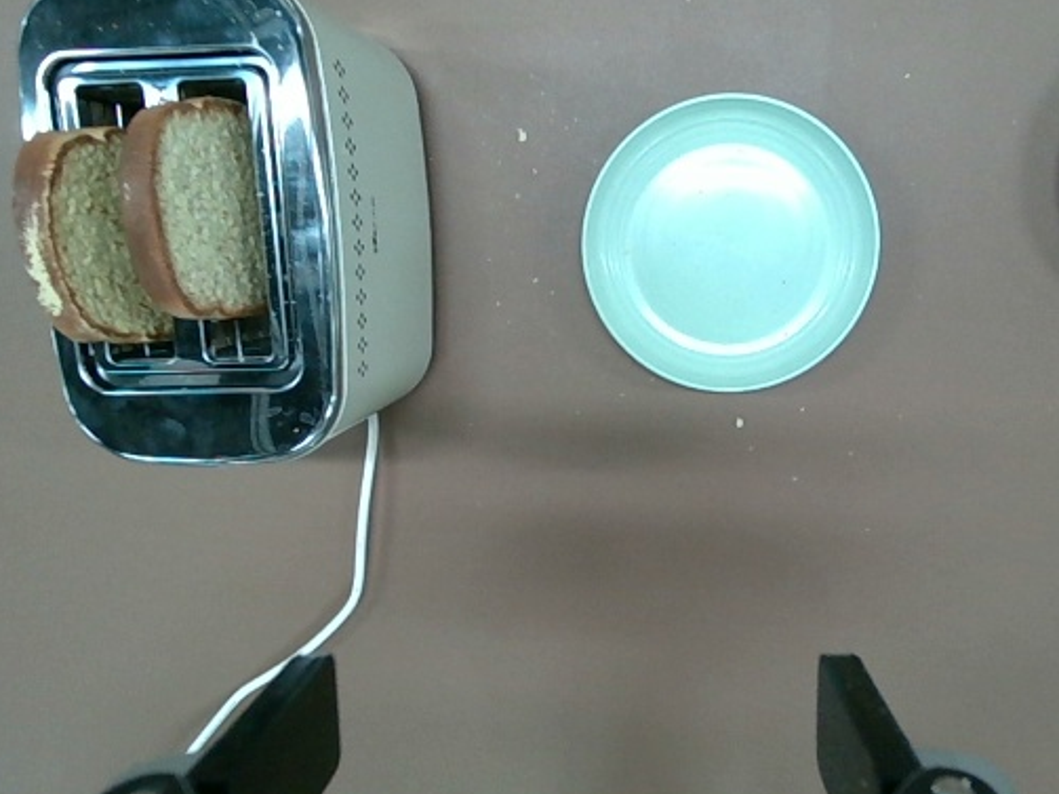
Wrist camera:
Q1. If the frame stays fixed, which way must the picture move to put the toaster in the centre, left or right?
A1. right

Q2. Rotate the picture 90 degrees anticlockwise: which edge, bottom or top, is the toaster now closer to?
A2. bottom

